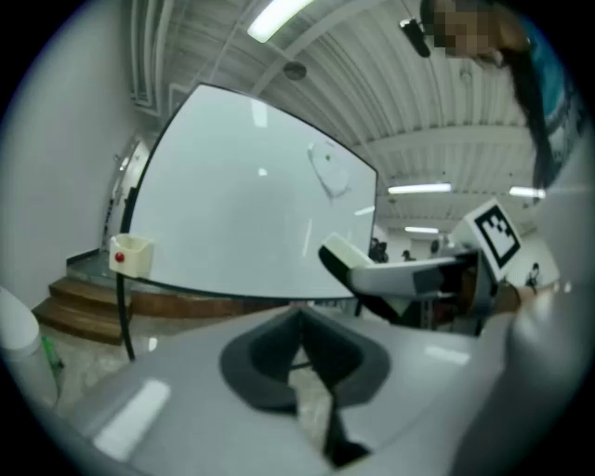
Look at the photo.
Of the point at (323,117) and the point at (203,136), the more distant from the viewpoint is the point at (323,117).
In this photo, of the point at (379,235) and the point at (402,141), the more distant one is the point at (379,235).
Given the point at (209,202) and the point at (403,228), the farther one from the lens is the point at (403,228).
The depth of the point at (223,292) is 0.49 metres.
